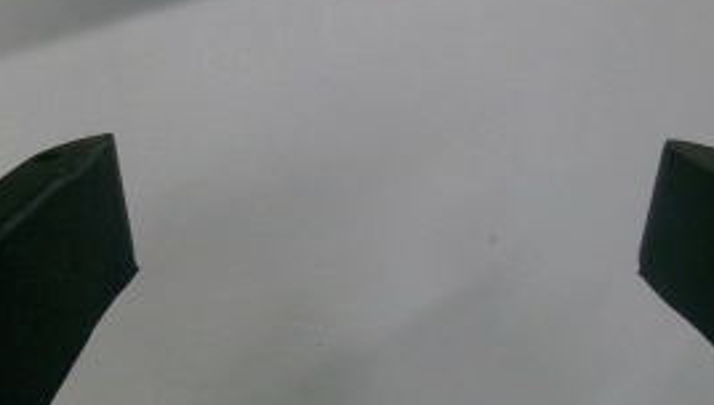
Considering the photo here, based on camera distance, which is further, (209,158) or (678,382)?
(209,158)

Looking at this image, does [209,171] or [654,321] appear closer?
[654,321]

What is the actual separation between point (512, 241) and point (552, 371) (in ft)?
0.13

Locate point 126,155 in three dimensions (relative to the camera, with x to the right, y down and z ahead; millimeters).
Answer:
(-74, -15, 184)

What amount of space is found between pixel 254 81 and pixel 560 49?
0.403ft

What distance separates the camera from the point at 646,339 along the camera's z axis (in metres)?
0.16

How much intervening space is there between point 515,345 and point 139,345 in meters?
0.10

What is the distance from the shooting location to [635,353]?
0.513ft

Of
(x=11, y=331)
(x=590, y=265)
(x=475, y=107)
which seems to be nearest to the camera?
(x=11, y=331)

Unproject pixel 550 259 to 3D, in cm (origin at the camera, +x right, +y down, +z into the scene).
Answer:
(5.7, 1.7, 17.2)

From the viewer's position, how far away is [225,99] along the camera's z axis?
0.663 ft

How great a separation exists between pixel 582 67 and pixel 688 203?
154 mm

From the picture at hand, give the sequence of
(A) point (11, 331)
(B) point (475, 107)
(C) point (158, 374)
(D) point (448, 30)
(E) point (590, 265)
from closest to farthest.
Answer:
(A) point (11, 331)
(C) point (158, 374)
(E) point (590, 265)
(B) point (475, 107)
(D) point (448, 30)

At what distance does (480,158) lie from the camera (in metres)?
0.19

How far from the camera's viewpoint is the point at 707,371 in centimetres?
15.4

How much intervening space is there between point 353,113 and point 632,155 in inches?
3.84

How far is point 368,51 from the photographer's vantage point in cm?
22.3

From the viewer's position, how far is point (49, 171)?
0.266 feet

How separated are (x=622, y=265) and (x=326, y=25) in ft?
0.46

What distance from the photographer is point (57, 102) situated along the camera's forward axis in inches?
7.73

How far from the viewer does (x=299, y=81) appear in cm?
21.0

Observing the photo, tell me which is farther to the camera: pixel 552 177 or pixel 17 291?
pixel 552 177

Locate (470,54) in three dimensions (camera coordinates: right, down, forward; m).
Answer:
(0.044, -0.058, 0.226)
